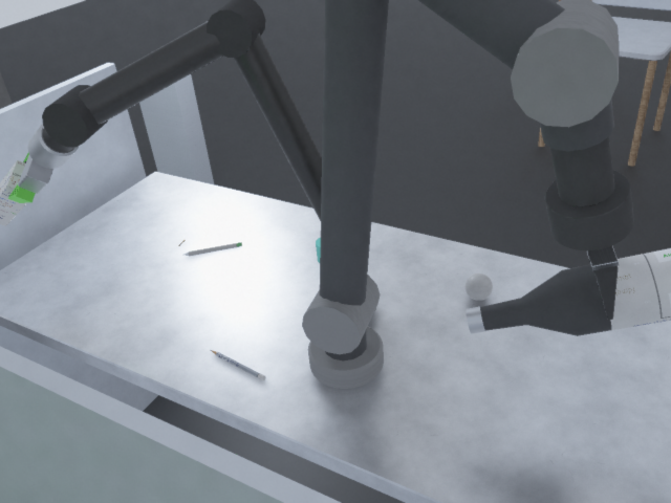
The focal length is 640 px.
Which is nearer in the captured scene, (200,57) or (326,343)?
(200,57)

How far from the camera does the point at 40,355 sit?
1365 millimetres

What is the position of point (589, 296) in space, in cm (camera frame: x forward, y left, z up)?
(67.5, -27.1, -4.8)

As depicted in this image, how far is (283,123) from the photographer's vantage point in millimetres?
823

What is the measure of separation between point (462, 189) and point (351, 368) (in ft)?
5.85

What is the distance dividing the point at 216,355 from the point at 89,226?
0.51 m

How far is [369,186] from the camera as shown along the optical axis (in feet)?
2.35

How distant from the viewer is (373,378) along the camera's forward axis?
0.88 meters

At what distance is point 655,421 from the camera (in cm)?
78.7

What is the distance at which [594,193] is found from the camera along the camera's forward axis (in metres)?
0.59

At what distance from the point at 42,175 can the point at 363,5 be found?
20.56 inches

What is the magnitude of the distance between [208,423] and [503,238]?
46.86 inches

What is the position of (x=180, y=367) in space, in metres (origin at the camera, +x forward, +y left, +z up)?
(0.934, 0.226, -0.170)

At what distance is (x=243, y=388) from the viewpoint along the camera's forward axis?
88.9cm

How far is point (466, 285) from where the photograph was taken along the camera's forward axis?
3.263ft

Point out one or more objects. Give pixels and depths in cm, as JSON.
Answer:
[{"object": "ball", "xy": [478, 286], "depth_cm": 97.7}, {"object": "pen", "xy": [213, 248], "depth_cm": 117.0}, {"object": "bottle", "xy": [640, 290], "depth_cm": 66.0}, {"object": "pencil", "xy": [239, 365], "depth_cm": 91.8}]

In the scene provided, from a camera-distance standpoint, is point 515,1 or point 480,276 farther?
point 480,276

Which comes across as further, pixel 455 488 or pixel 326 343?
pixel 326 343
